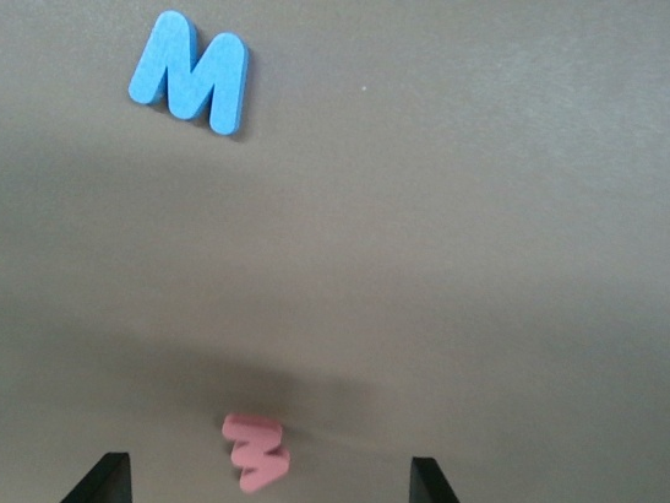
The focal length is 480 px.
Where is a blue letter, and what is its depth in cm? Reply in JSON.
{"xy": [168, 60], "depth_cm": 15.8}
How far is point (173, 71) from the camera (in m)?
0.159
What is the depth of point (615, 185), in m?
0.167
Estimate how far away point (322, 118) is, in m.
0.167
